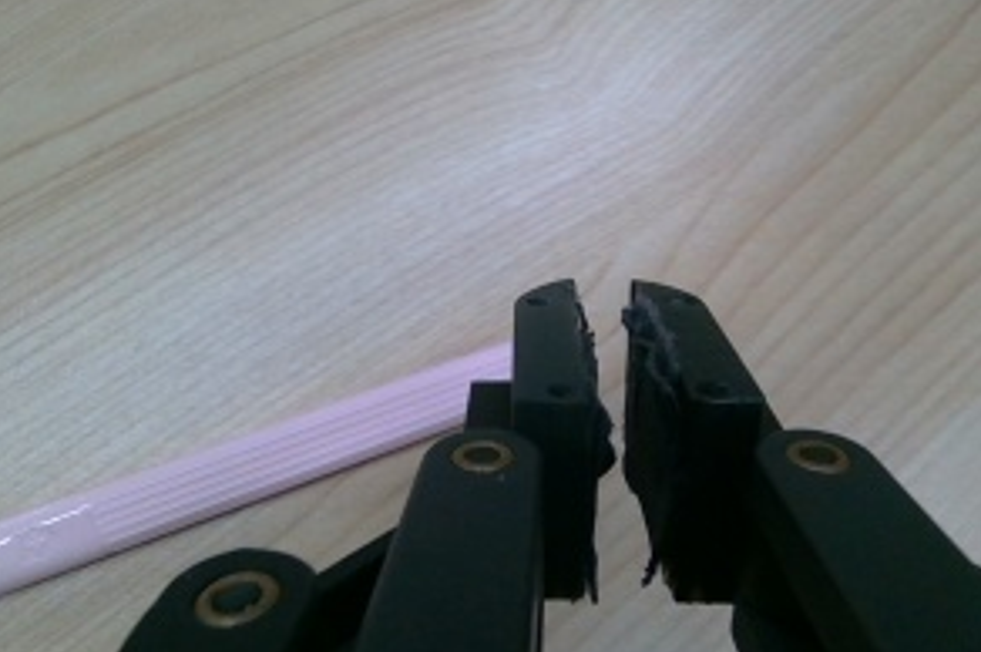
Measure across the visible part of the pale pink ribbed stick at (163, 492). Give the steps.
Physical size ~ 1.2 cm
Opposite edges: (155, 468), (176, 528)
Size in the image = sqrt((176 - 155)**2 + (528 - 468)**2) = 64 px
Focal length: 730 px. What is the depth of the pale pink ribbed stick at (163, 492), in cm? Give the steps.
Depth = focal length * physical size / size in the image = 730 * 1.2 / 64 = 13.7 cm
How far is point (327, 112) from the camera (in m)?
0.15
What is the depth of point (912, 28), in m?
0.18
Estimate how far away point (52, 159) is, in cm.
14.1
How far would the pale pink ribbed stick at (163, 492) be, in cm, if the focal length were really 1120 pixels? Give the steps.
Depth = focal length * physical size / size in the image = 1120 * 1.2 / 64 = 21.0 cm
